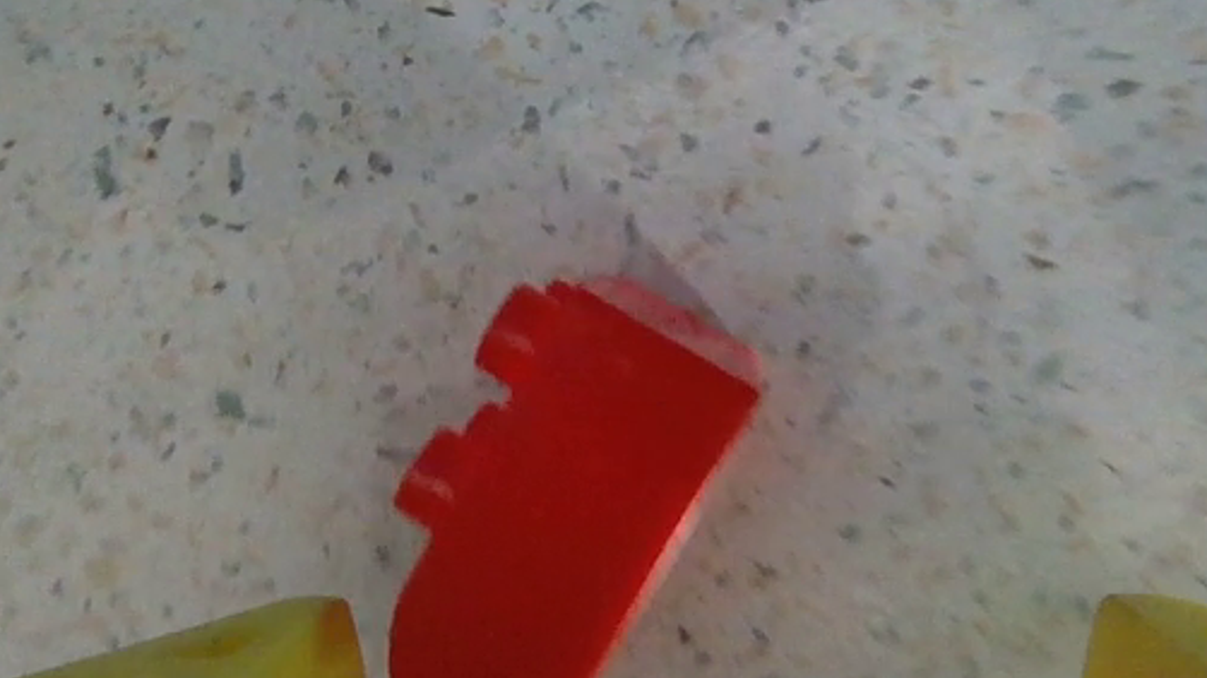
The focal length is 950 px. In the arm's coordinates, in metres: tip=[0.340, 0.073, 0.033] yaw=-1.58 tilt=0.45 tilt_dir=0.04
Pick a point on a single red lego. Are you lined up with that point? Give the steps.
Single red lego: pixel (566, 539)
Going straight down, the gripper lands at: (725, 581)
Error right in the picture ≈ -0.013 m
Error up in the picture ≈ 0.014 m
Picture right, in the arm's axes = (cos(yaw), sin(yaw)) = (cos(-1.58), sin(-1.58)) = (-0.009, -1.000)
Picture up, in the arm's axes = (-sin(yaw), cos(yaw)) = (1.000, -0.009)
Move = error right × picture right + error up × picture up = -0.013 × (-0.009, -1.000) + 0.014 × (1.000, -0.009) = (0.014, 0.013) m
Target = tip + move = (0.340, 0.073) + (0.014, 0.013) = (0.354, 0.086) m
Length of the move = √(0.014² + 0.013²) = 0.019 m
Lined up (within 0.02 m)? 0.019 < 0.02, so yes
